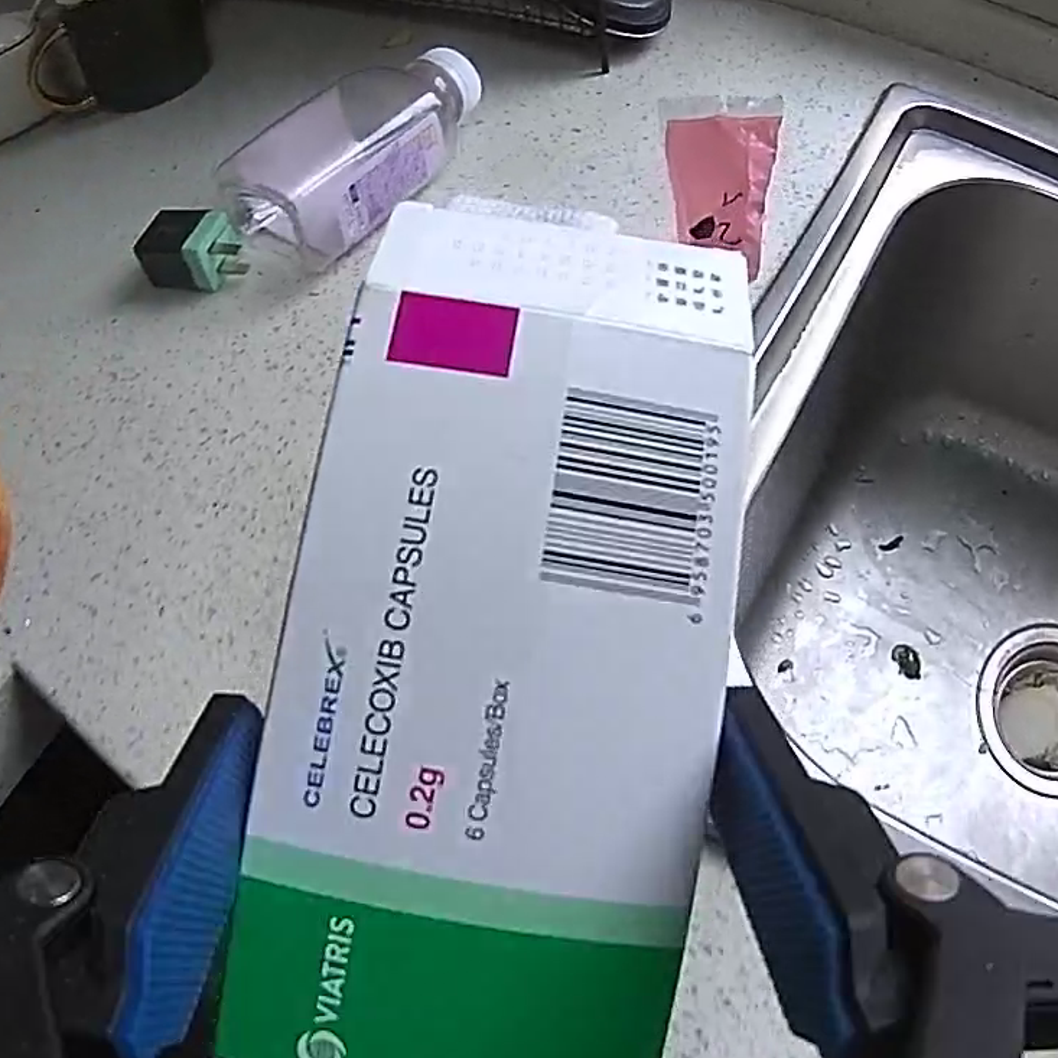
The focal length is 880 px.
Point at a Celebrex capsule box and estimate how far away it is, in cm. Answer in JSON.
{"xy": [492, 722], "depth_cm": 10.0}
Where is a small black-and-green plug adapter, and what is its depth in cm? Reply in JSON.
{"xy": [188, 247], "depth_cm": 36.1}
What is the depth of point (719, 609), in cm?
10.4
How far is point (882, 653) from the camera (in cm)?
44.8
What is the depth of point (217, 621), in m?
0.285
